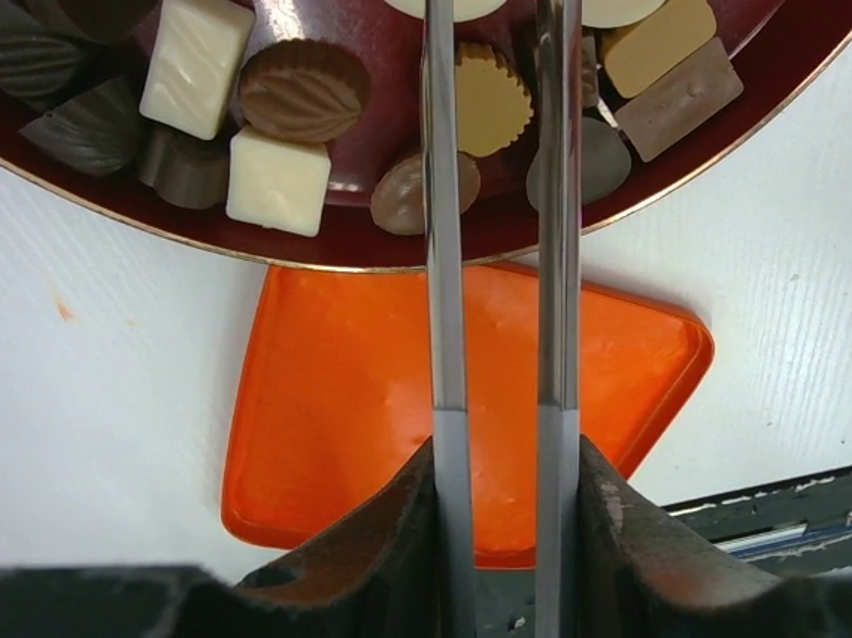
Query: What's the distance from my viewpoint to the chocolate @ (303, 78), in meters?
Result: 0.173 m
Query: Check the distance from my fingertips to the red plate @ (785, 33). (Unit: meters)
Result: 0.147 m
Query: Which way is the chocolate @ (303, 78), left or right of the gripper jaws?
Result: left
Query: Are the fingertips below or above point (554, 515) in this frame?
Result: above
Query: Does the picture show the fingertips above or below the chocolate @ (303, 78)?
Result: below
